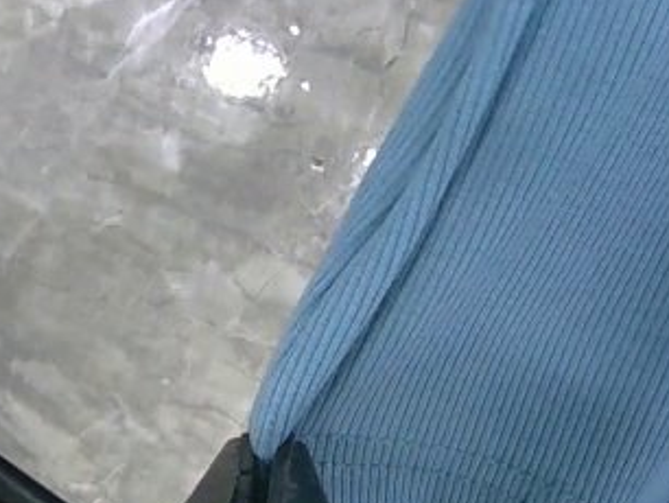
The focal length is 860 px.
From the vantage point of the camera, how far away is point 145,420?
20.9cm

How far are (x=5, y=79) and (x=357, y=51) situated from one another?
0.281ft

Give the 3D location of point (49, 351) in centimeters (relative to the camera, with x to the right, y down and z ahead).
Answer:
(-7.3, 2.5, 21.5)

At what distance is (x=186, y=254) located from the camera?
19.4 cm

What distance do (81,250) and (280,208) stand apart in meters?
0.054

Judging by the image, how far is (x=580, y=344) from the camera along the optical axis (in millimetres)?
162

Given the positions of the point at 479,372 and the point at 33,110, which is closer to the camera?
the point at 479,372

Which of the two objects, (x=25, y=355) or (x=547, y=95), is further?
(x=25, y=355)

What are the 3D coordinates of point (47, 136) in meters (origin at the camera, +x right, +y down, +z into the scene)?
(-0.066, -0.026, 0.199)

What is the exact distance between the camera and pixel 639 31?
15.1 centimetres

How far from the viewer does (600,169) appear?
0.157 metres

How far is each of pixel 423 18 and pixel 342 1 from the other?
0.63 inches

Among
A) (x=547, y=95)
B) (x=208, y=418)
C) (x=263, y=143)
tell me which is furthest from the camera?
(x=208, y=418)

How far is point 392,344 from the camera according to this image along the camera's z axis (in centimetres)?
16.9

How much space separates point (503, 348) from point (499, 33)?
0.057m

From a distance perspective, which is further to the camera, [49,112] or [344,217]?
[49,112]

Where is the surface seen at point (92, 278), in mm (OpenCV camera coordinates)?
(-58, 7, 204)

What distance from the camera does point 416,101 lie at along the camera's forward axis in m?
0.163

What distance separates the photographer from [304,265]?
0.604 feet

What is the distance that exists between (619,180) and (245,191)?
2.95 inches

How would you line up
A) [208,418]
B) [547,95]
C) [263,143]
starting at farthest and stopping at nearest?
1. [208,418]
2. [263,143]
3. [547,95]

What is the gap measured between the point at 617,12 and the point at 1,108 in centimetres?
13.5

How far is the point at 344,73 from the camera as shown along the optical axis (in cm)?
17.1
